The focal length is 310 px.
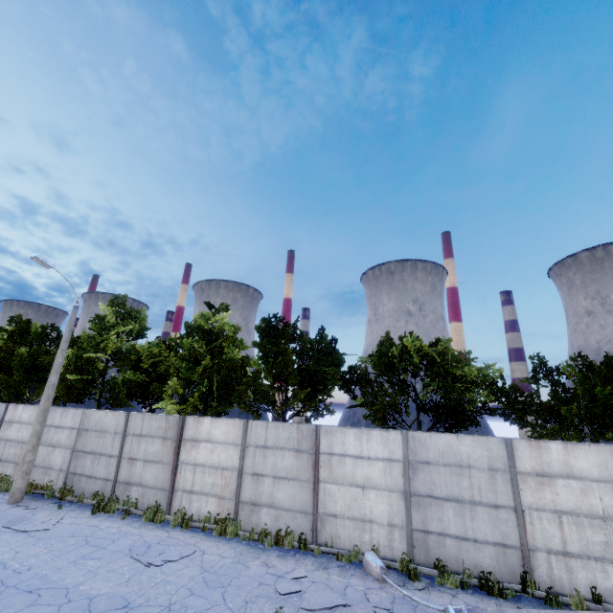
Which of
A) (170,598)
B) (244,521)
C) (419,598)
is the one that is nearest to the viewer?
(170,598)

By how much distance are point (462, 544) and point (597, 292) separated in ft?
287

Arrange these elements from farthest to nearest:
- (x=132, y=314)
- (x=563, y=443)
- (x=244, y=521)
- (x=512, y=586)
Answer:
(x=132, y=314) → (x=244, y=521) → (x=563, y=443) → (x=512, y=586)

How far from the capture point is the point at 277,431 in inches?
463

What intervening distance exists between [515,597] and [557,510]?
97.9 inches

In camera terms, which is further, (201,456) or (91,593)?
(201,456)

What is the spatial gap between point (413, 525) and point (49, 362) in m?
21.3

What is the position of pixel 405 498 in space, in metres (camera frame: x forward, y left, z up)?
(9.68, -3.13, -6.06)

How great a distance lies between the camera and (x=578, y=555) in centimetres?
809

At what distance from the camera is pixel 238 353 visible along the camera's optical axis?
18438 millimetres

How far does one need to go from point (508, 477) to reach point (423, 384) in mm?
5950

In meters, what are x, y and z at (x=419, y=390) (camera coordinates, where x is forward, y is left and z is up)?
(67.81, -24.90, -18.54)

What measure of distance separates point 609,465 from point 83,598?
13580 mm

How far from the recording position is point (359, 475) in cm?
1034

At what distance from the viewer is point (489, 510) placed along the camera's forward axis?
8.98 m

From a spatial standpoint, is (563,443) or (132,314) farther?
(132,314)

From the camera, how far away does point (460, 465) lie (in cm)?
955

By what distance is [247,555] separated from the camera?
925cm

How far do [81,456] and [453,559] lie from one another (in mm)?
15689

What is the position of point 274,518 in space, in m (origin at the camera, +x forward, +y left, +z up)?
(10.80, 1.13, -7.47)

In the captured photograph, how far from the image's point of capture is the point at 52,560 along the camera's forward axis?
830 cm

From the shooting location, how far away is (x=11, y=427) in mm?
16516

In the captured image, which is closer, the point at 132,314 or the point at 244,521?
the point at 244,521
